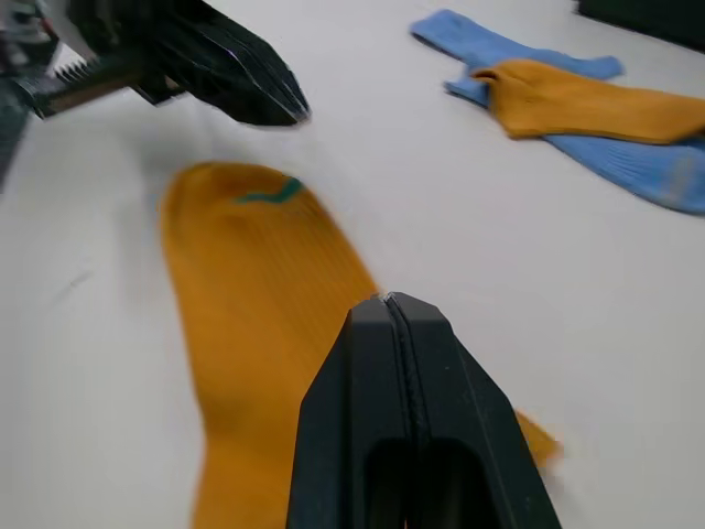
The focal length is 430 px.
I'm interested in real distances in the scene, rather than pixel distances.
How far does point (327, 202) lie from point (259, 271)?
0.061 m

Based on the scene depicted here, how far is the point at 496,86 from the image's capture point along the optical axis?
0.304 m

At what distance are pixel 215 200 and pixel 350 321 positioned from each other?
0.434ft

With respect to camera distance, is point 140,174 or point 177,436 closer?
point 177,436

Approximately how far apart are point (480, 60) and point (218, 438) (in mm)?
358

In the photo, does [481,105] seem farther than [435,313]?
Yes

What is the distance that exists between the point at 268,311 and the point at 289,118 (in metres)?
0.069

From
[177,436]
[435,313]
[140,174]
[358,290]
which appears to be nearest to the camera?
[435,313]

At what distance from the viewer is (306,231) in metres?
0.185

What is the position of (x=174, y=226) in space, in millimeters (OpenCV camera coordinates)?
(-73, -15, 176)

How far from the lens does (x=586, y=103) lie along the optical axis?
0.285 metres

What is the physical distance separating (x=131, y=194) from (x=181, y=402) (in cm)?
12.4

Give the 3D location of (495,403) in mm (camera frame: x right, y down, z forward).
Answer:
(22, 21, 64)

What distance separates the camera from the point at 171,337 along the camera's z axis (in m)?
0.153

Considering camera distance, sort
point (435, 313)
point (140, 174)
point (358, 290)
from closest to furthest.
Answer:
point (435, 313), point (358, 290), point (140, 174)

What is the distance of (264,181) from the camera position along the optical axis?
0.672 feet

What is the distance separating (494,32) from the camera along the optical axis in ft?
1.361

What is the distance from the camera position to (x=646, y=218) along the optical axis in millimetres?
218

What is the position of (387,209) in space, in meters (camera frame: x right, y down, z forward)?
(0.017, -0.025, 0.210)

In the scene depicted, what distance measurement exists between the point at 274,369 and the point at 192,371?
0.027m

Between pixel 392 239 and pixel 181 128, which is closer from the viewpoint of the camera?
pixel 392 239

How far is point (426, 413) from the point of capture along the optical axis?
6.0 cm

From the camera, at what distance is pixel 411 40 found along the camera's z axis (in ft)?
1.312
